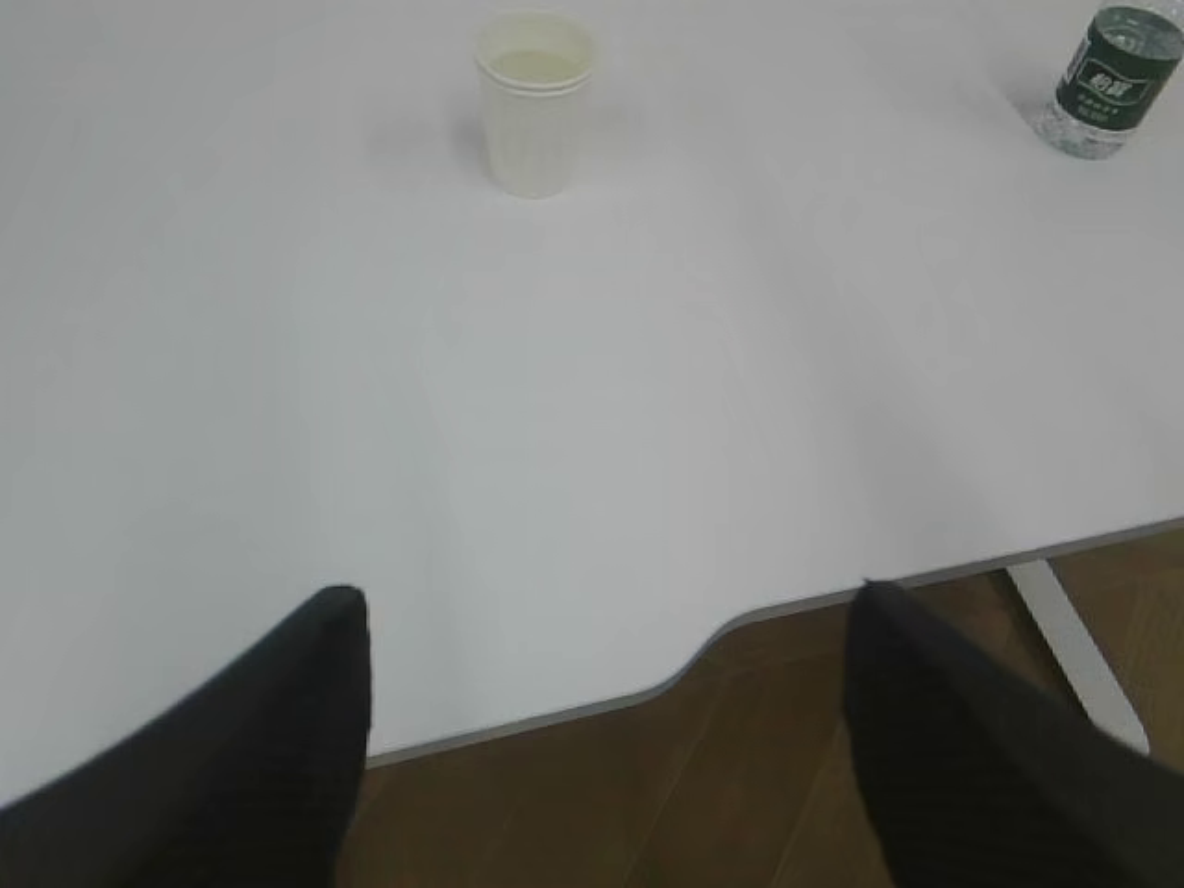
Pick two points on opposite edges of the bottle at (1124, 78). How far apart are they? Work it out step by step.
Real size ≈ 6.0 cm
Endpoints: (1078, 45), (1155, 100)
Size in pixels = √((1155 - 1078)² + (100 - 45)²) = 95 px
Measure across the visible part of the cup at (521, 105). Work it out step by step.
Real size ≈ 5.9 cm
Endpoints: (481, 105), (581, 105)
Size in pixels = 581 - 481 = 100 px
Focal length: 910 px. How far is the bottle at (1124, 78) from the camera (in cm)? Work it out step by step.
Distance = focal length · real size / size in pixels = 910 · 6.0 / 95 = 57.5 cm
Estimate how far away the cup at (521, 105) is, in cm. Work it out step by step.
Distance = focal length · real size / size in pixels = 910 · 5.9 / 100 = 53.7 cm
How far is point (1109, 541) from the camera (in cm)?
46.1
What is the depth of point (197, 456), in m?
0.439
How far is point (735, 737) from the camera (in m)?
1.129
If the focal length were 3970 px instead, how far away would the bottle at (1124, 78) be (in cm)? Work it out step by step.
Distance = focal length · real size / size in pixels = 3970 · 6.0 / 95 = 250.7 cm
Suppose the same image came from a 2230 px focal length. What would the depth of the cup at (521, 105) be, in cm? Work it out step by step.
Distance = focal length · real size / size in pixels = 2230 · 5.9 / 100 = 131.6 cm
